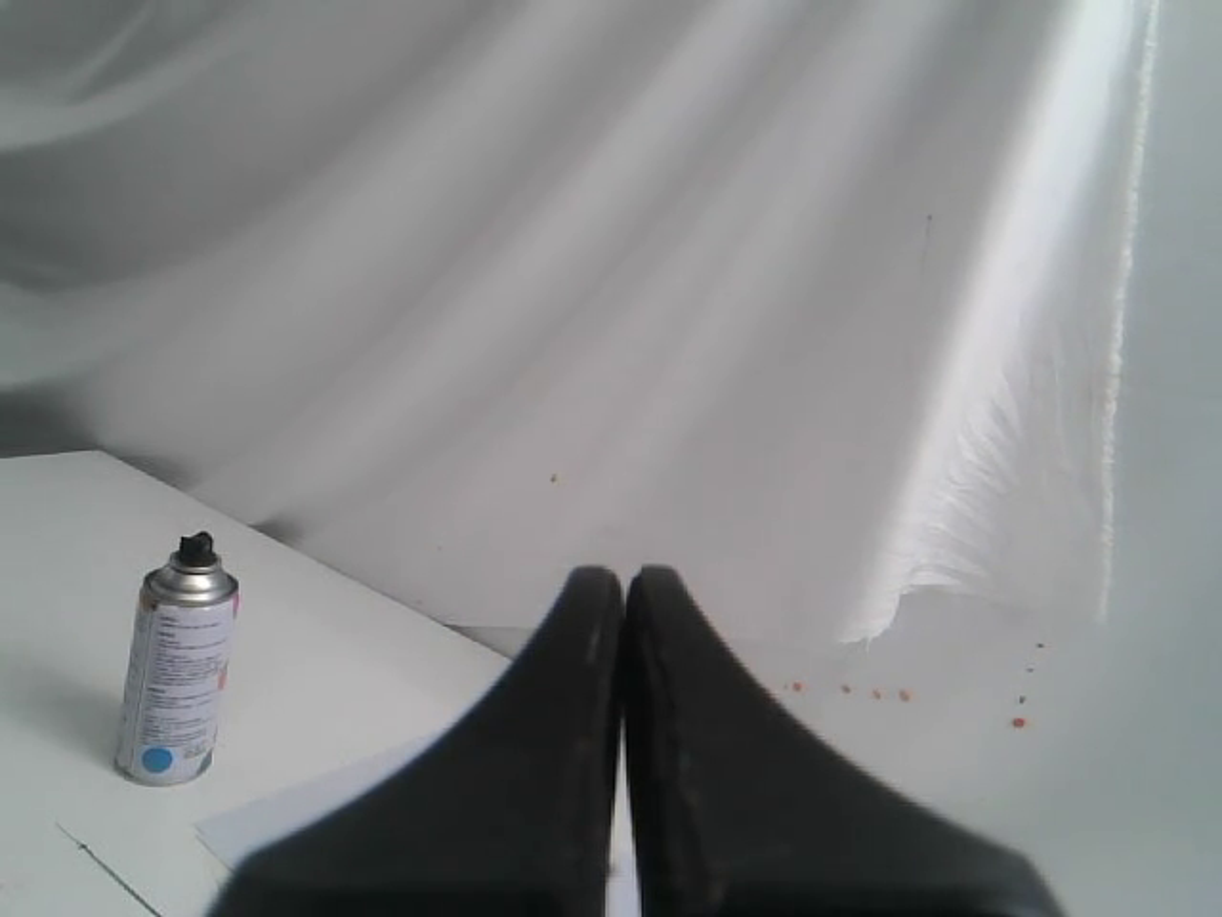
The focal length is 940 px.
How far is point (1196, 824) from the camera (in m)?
0.625
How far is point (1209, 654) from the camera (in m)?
0.605
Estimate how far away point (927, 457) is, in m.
0.640
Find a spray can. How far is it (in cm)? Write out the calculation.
Location: (174, 671)
Edges: (157, 785), (201, 531)
Span in the image = sqrt((201 - 157)^2 + (785 - 531)^2) = 258 px
True span: about 17.1 cm
Distance = focal length * true span / span in the image = 940 * 17.1 / 258 = 62.3 cm
